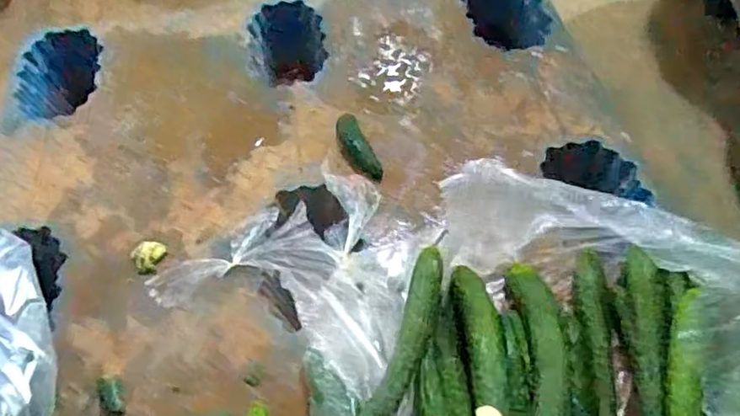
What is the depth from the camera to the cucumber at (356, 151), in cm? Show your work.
Edges: (341, 115), (378, 182)
Real size parallel to the image plane ≈ 11.6 cm
Size in the image = sqrt((378 - 341)^2 + (182 - 115)^2) = 77 px
Focal length ≈ 610 px
Depth = focal length * real size / size in the image = 610 * 11.6 / 77 = 91.9 cm
